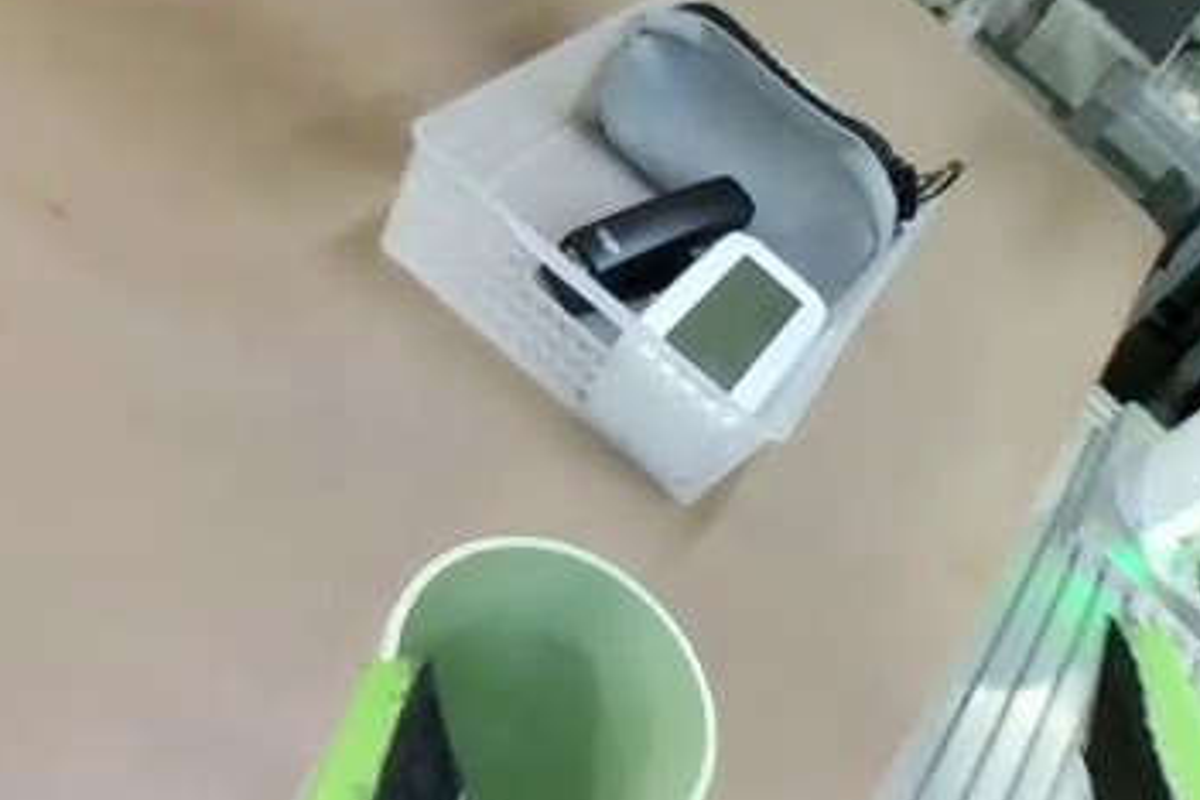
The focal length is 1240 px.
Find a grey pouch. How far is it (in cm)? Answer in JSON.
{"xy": [692, 100], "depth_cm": 70.6}
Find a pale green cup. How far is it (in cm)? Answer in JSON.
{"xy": [572, 682], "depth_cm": 34.3}
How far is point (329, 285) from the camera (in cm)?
55.2
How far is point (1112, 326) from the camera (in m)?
0.933
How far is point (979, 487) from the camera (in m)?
0.710
